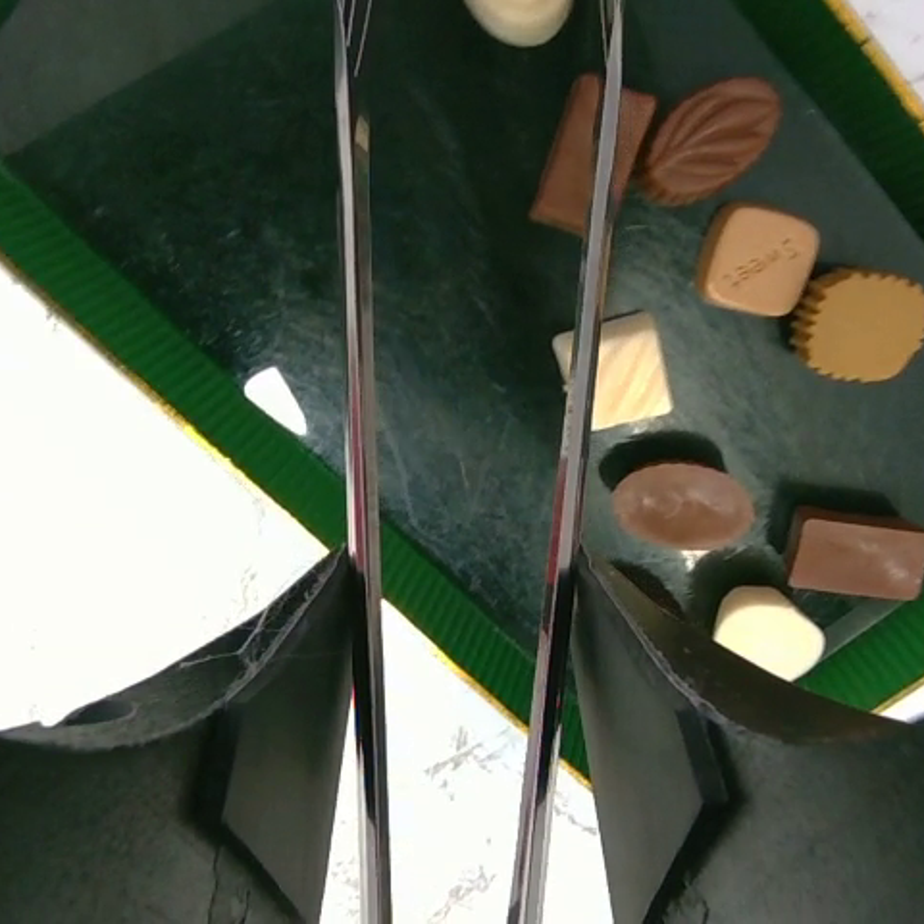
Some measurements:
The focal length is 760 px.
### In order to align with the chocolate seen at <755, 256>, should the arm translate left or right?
right

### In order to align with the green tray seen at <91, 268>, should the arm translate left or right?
left

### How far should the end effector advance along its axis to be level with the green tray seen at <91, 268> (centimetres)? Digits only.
9.4

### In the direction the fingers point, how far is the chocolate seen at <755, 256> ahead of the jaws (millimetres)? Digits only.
79

